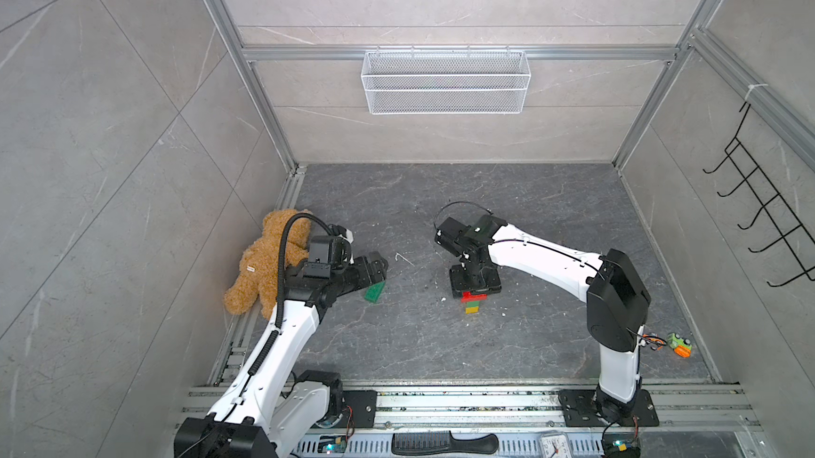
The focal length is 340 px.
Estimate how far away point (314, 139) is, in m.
1.19
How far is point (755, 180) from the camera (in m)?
0.74
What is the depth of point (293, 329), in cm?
50.6
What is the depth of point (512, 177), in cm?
120.2
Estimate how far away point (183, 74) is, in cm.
74.8
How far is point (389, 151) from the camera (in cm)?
124.2
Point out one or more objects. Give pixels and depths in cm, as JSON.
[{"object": "long green lego brick", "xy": [372, 292], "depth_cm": 91.2}, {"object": "aluminium mounting rail", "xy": [685, 409], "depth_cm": 76.4}, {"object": "black wire hook rack", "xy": [777, 242], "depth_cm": 66.3}, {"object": "white wire mesh basket", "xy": [407, 86], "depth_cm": 90.2}]
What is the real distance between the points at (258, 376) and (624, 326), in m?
0.50
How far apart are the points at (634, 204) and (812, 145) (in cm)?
60.0
